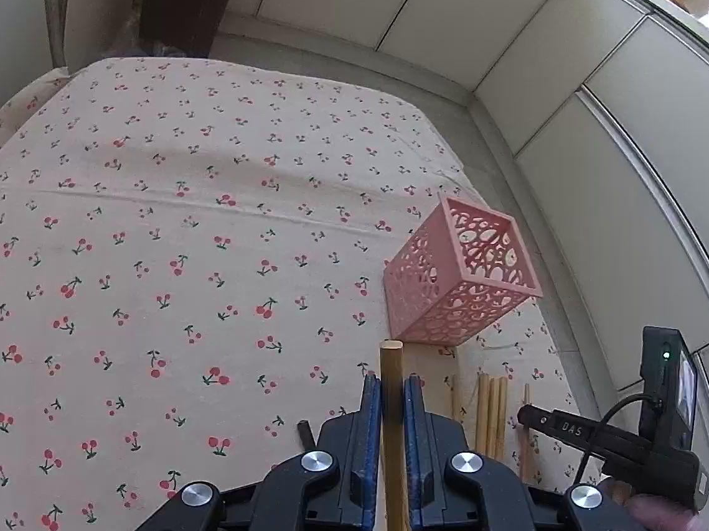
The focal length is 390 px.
Question: Compared to the cherry-print cloth near column 161, row 245, which way vertically is the dark waste bin near column 175, row 23 in the image, down or up?
A) up B) down
Answer: A

Question: To get the pink basket near column 462, row 271 over to the dark waste bin near column 175, row 23, would it have to move closer to the camera or farther from the camera?
A) closer B) farther
Answer: B

Question: Moving the cherry-print cloth near column 161, row 245 toward the pink basket near column 462, row 271: is that a move to the left or to the right in this view?
A) left B) right
Answer: B

